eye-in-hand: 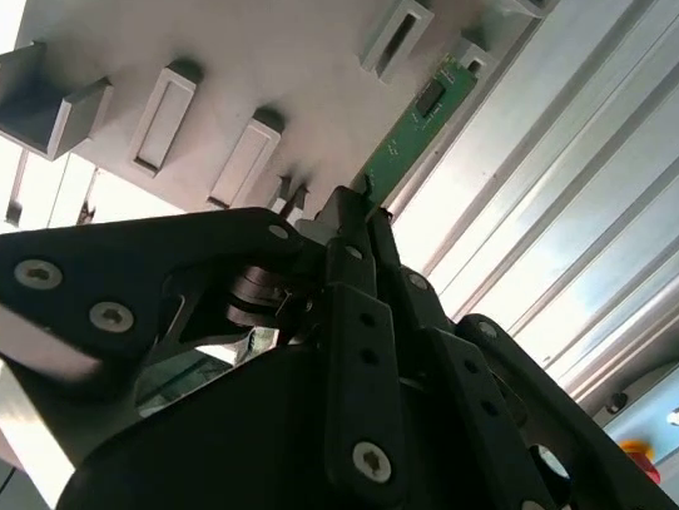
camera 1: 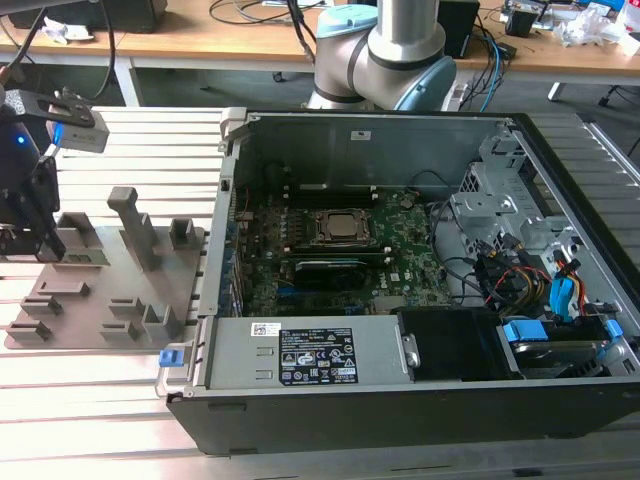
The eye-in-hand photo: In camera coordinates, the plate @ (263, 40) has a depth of 23.5 centimetres.
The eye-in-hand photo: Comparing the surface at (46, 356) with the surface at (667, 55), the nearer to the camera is the surface at (46, 356).
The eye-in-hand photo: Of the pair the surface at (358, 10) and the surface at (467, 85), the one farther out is the surface at (358, 10).
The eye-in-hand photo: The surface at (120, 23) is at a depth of 23.0 centimetres.
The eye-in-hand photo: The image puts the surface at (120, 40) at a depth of 23.4 centimetres.
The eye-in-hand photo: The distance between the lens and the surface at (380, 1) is 22.8 centimetres.
